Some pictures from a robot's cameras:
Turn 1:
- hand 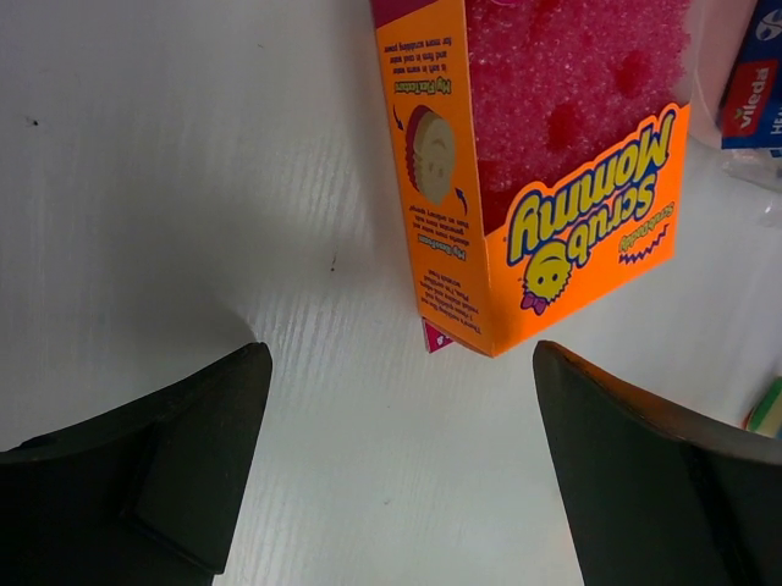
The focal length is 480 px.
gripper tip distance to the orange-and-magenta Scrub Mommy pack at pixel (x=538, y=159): 72 mm.
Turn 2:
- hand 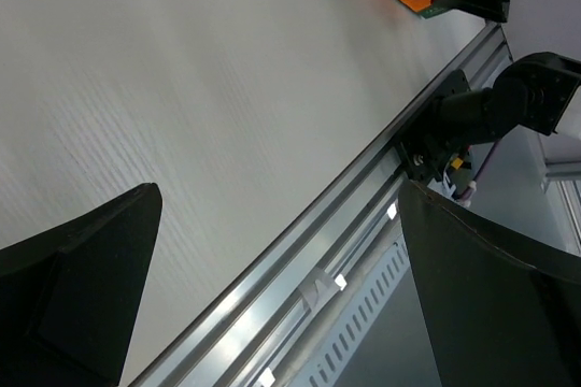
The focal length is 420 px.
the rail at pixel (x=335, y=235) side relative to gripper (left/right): Right.
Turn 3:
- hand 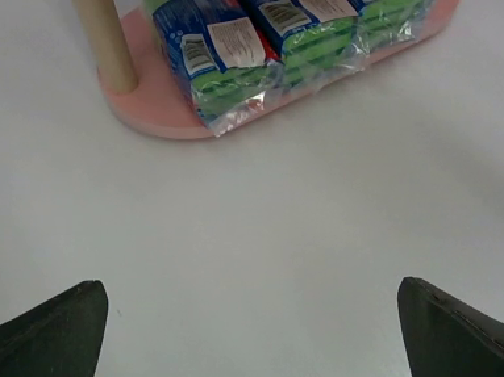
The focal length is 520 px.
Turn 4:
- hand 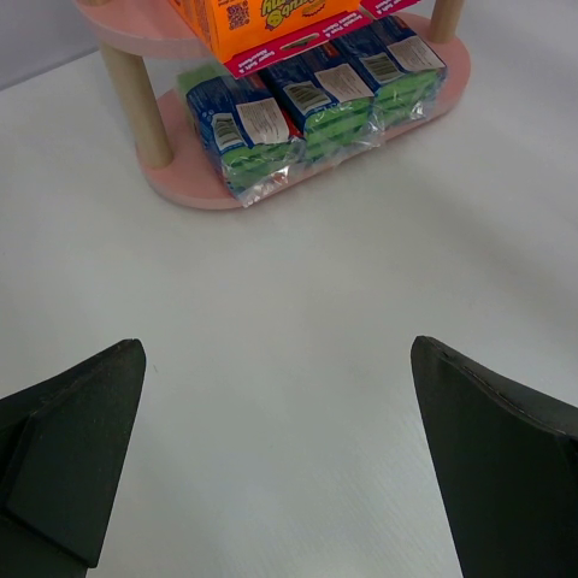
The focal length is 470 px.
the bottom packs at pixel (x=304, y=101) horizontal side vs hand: Right.
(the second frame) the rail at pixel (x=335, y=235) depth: 368 mm.
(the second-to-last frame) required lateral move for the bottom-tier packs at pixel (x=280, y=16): Right.
